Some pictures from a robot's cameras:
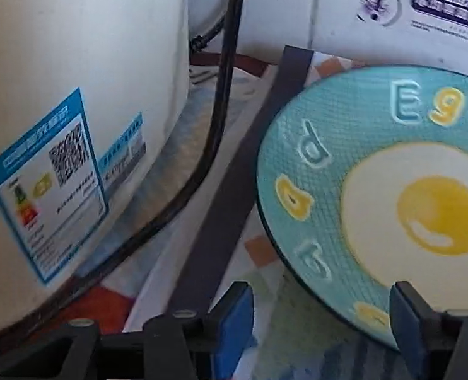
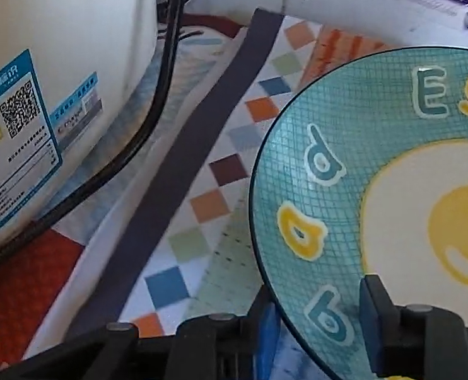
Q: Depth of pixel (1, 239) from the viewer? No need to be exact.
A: Somewhere near 20cm.
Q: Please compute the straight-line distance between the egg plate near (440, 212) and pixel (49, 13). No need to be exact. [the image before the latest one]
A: Roughly 21cm in a straight line.
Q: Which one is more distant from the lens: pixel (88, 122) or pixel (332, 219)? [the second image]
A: My answer is pixel (88, 122).
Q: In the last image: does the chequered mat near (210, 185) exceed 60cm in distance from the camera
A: no
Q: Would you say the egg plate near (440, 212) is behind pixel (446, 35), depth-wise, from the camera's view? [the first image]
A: no
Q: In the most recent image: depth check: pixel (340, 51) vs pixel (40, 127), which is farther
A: Pixel (340, 51) lies farther out.
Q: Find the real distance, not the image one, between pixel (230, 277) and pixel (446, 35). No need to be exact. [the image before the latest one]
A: Close to 22cm.
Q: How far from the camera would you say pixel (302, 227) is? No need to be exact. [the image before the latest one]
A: The depth is 22cm.
